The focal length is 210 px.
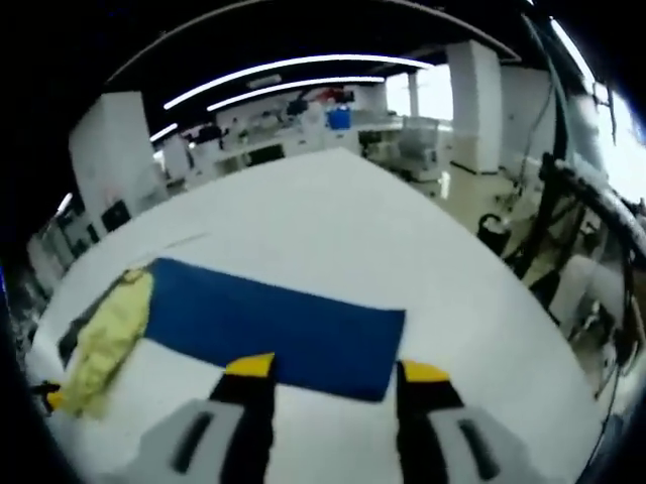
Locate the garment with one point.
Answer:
(111, 333)

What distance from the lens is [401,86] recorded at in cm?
415.1

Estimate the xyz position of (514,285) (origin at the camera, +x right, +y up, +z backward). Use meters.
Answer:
(0.217, -0.029, -0.182)

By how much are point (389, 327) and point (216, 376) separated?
16.8 cm

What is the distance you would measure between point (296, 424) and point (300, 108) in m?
6.39

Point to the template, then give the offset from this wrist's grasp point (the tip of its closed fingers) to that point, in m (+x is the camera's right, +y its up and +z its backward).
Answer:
(273,328), offset (-0.069, -0.010, -0.066)

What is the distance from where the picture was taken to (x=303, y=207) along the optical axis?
0.40m

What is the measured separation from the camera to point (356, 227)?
1.042 feet

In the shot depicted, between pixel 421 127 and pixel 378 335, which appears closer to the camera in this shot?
pixel 378 335

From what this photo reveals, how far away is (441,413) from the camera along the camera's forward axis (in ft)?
0.18

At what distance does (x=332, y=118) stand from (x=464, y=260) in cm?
240.3

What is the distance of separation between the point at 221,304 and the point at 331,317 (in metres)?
0.13

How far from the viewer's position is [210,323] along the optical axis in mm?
204

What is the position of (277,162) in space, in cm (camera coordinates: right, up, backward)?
(-24.6, 44.0, -85.2)

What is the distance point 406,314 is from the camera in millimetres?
188

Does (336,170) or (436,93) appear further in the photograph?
(436,93)

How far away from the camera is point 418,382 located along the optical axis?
7.9cm

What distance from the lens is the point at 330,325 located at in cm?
18.9
